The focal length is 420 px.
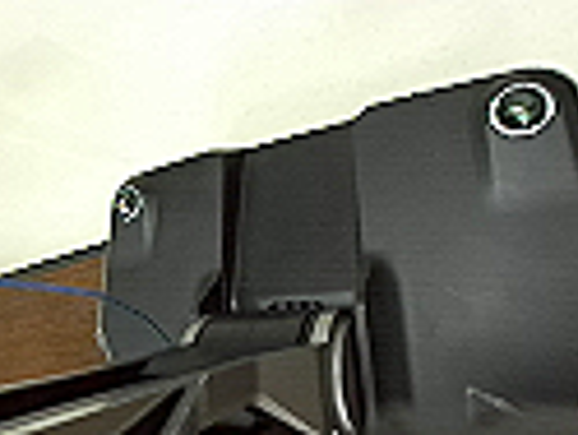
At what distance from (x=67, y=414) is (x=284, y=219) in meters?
0.40

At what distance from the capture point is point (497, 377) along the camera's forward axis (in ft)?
1.26

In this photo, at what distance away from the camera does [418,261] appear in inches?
17.06

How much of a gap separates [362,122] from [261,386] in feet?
1.07

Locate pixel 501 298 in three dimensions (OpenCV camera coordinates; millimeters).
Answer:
(201, 77, 399)

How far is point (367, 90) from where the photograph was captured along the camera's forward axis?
0.76 metres

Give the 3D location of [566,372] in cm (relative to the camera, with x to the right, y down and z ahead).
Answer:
(23.9, 13.4, 36.3)

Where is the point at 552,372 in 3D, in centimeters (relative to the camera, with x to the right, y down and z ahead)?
(23.0, 13.6, 36.8)

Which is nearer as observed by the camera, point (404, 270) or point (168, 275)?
point (404, 270)

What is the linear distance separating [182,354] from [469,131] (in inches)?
14.13

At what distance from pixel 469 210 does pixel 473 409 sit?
187mm

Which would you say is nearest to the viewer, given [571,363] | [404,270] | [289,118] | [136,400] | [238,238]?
[136,400]

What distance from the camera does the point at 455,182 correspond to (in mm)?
438

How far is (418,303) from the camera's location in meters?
0.42

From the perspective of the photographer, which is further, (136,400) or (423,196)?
(423,196)

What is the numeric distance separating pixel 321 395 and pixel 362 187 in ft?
0.76

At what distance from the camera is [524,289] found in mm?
393

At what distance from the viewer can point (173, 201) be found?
2.031ft

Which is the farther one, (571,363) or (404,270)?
(404,270)

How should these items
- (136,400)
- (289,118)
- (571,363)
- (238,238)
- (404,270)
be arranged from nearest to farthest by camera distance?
(136,400) < (571,363) < (404,270) < (238,238) < (289,118)

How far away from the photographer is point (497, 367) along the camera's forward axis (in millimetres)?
387

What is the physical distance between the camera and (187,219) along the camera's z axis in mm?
598

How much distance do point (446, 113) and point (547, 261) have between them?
181mm
